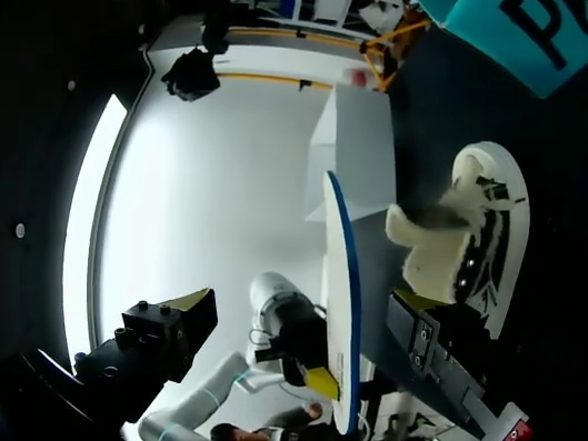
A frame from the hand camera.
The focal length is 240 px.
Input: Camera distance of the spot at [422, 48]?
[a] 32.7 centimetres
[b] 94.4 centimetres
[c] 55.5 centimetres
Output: [a]
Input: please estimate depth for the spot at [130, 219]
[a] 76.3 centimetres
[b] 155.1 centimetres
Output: [b]
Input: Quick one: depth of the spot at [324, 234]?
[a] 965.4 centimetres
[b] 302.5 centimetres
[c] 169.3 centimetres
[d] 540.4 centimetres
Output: [c]
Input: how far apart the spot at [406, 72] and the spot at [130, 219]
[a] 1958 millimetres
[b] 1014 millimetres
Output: [a]
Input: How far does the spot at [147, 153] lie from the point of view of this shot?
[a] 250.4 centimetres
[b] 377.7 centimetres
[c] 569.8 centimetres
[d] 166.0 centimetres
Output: [d]
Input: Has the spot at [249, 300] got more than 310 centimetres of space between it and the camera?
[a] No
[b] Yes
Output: [a]
